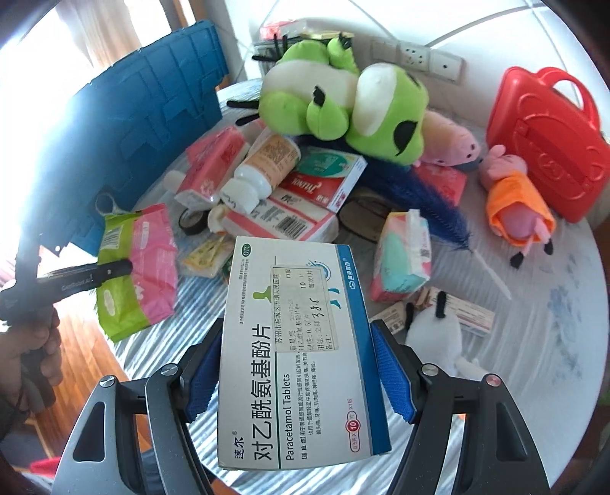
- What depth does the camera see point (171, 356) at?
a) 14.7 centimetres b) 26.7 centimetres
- b
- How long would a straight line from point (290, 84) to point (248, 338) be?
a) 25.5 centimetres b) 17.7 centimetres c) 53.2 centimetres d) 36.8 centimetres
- a
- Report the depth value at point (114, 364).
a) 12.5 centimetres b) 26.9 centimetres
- b
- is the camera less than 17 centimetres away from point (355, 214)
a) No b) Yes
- a
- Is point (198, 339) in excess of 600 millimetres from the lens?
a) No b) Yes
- a
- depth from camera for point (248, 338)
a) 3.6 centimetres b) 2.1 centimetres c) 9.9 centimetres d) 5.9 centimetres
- c
